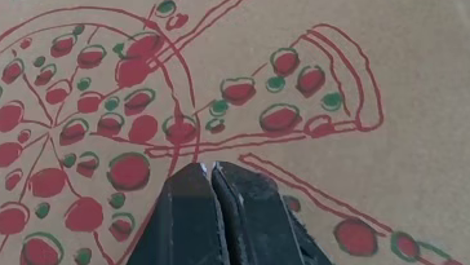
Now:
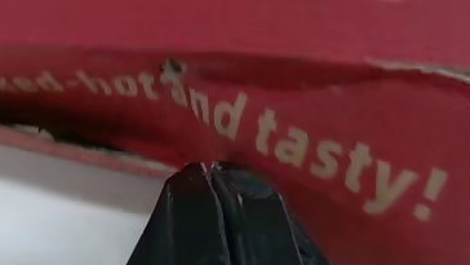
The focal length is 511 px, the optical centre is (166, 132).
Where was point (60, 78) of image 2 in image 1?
out of view
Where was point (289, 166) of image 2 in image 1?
out of view
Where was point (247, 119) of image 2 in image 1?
out of view
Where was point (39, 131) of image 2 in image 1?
out of view
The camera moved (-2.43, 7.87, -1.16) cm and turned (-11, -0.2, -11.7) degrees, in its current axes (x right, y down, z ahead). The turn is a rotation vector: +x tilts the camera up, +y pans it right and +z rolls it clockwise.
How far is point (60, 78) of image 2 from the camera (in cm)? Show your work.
In image 1: out of view, so can't triangulate
Depth by eye ~ 10.9 cm
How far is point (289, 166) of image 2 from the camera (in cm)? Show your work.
In image 1: out of view, so can't triangulate
Depth by eye ~ 9.4 cm
